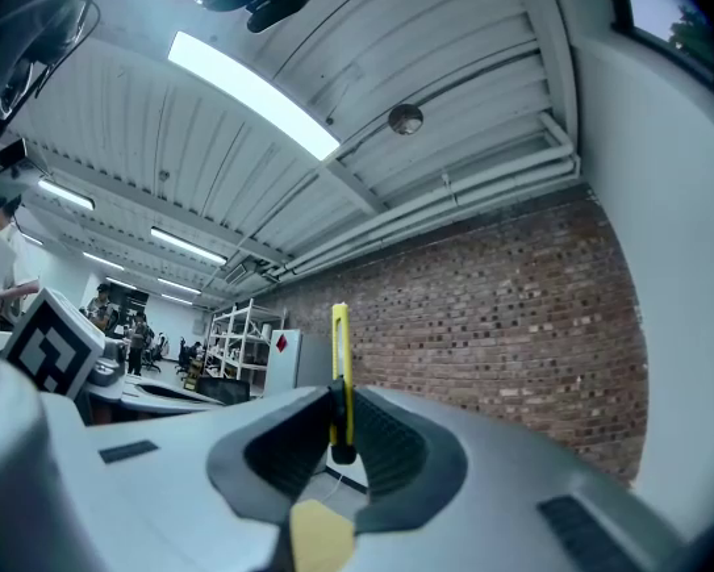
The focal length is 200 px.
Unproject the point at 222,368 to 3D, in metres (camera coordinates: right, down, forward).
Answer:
(-2.151, 1.349, 2.666)

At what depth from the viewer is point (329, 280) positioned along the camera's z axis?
2.572 metres

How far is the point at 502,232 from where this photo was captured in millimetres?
1375

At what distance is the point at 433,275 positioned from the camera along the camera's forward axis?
65.87 inches

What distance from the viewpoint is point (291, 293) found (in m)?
3.116

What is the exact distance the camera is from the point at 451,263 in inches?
62.92

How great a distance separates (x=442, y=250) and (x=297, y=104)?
5.013 ft

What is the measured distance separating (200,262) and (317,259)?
109.76 inches

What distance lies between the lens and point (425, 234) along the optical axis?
1.851 metres

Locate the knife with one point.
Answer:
(339, 357)

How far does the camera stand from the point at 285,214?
2.200 metres

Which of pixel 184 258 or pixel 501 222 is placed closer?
pixel 501 222

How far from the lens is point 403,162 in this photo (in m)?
1.515

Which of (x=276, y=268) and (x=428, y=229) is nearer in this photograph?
(x=428, y=229)

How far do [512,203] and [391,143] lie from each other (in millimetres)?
1100

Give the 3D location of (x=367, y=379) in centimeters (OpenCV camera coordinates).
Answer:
(10.5, 87.0, 175.0)

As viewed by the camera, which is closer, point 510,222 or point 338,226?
point 510,222

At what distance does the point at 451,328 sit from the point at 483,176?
111.9 cm
